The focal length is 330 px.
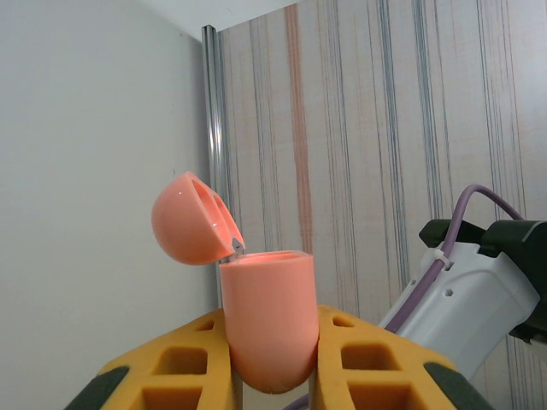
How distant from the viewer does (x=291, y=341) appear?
0.067 m

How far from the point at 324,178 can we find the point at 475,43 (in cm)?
41.4

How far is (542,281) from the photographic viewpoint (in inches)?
8.54

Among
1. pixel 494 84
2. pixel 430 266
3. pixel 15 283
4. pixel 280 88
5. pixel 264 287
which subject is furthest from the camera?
pixel 280 88

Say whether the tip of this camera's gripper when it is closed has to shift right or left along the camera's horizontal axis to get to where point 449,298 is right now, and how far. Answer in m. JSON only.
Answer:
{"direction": "right", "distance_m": 0.122}

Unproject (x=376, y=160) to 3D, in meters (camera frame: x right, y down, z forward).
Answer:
(0.243, -0.097, 0.758)

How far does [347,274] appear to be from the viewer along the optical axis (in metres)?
0.792

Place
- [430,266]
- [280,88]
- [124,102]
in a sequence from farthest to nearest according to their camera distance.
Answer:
[280,88], [124,102], [430,266]

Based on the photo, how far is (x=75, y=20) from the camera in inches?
26.13

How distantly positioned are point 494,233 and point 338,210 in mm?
573

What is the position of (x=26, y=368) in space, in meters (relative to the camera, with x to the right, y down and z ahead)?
(-0.419, 0.285, 0.567)

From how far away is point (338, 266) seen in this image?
0.802 metres

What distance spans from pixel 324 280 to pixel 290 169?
29.2cm

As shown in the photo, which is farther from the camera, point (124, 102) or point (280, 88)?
point (280, 88)

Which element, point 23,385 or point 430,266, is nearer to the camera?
point 430,266

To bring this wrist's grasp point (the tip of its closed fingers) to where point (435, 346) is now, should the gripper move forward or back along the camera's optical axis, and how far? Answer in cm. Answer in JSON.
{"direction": "forward", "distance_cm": 12.2}

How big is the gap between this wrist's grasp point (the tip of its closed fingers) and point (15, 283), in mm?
642

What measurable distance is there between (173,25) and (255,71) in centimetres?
25.9

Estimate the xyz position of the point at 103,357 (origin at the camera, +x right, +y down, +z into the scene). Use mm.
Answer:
(-347, 323, 688)

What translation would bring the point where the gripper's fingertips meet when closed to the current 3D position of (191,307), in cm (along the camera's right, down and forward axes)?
(-21.9, 25.3, 82.3)

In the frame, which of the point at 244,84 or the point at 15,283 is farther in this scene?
the point at 244,84

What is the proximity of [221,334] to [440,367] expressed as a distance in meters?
0.047

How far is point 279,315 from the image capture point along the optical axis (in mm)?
66

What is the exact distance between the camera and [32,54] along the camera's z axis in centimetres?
59.2

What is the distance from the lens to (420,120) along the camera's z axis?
713mm

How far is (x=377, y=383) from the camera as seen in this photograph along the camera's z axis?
0.060m

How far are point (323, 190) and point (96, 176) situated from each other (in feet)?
1.675
